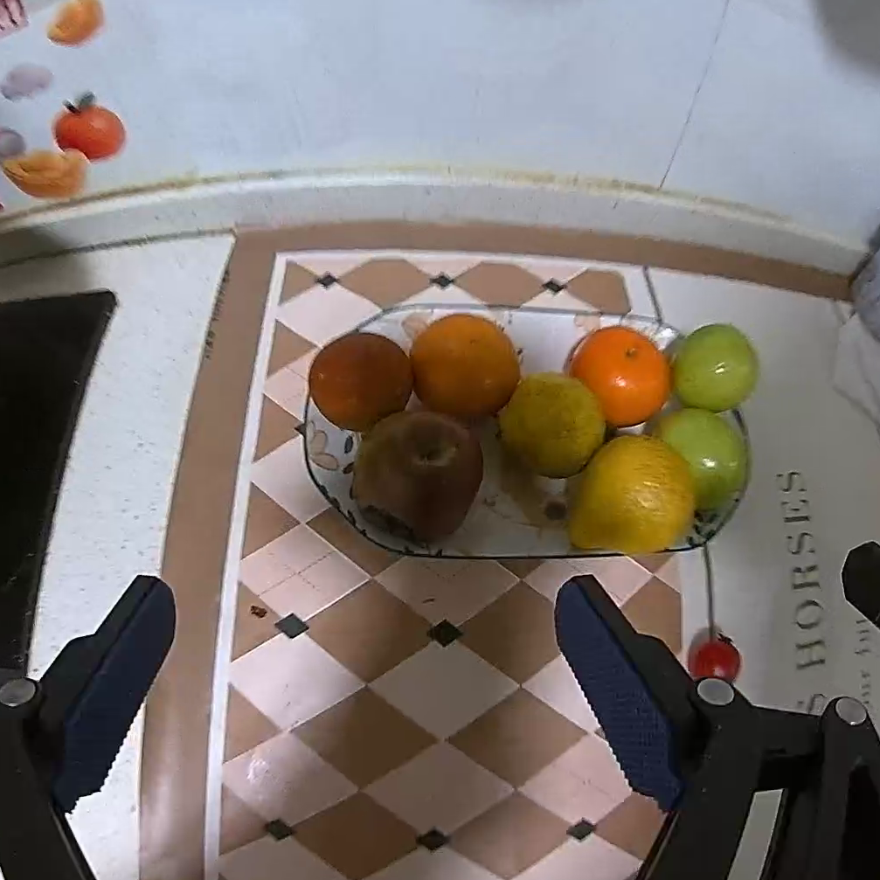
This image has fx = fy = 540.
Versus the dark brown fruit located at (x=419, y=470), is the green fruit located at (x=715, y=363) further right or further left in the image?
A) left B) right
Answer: B
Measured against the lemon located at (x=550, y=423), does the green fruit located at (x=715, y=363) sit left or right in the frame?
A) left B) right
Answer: B
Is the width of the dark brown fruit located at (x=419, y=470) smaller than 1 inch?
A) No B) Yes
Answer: A
